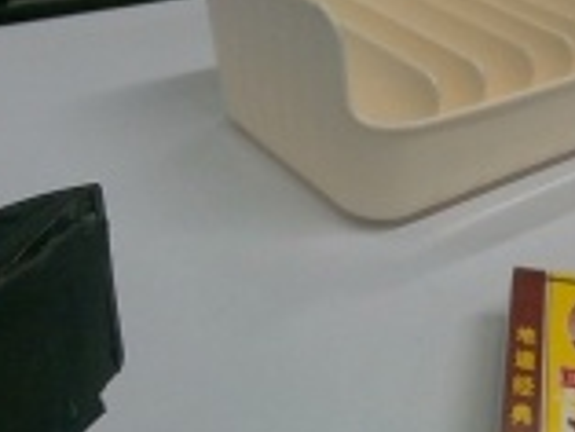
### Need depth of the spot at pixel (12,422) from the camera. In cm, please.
7.3 centimetres.

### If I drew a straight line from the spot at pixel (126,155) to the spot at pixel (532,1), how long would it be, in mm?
205 millimetres.

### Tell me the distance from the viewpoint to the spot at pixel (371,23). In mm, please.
359 millimetres.

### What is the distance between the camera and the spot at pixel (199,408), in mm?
250 millimetres.

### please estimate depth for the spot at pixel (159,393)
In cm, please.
25.5 centimetres.

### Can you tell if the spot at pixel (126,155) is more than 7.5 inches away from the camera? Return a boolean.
True

